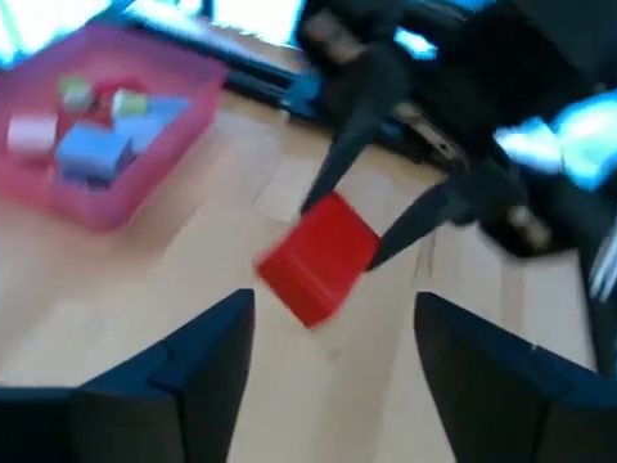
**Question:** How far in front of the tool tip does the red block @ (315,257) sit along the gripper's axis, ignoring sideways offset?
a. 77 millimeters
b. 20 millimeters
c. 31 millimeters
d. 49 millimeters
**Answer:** d

